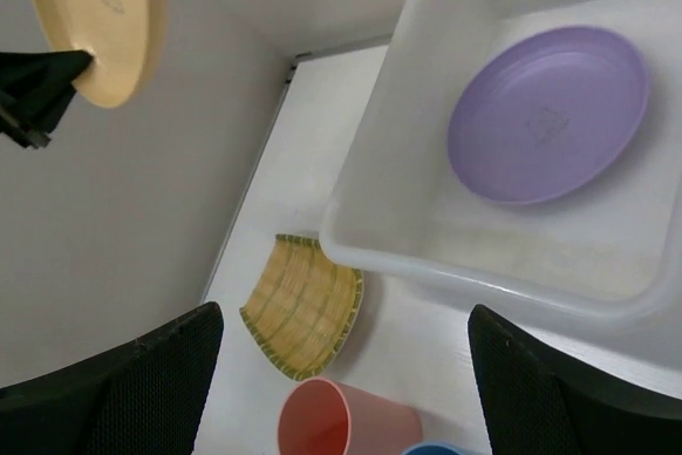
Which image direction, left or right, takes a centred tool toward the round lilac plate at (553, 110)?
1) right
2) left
1)
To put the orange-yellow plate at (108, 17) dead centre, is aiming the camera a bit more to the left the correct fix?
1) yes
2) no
1)
